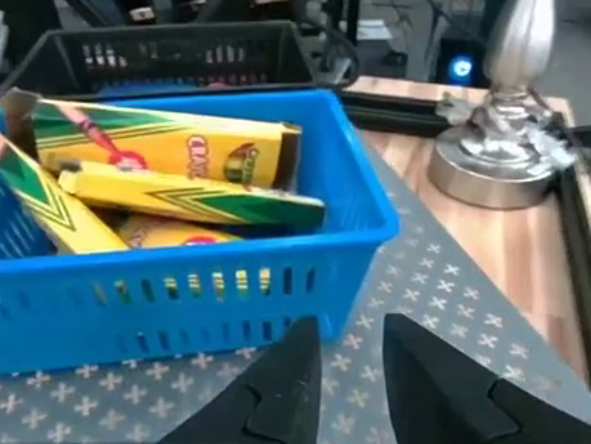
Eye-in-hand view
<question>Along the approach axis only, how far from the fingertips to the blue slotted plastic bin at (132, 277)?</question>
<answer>The blue slotted plastic bin at (132, 277): 3.9 centimetres.</answer>
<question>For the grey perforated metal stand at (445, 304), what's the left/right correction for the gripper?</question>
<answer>Best guess: 4.3 centimetres to the right.</answer>
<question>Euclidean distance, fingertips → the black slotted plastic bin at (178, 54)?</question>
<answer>I estimate 28.4 centimetres.</answer>
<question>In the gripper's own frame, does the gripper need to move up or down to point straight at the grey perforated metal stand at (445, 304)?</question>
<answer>Move the gripper down.</answer>
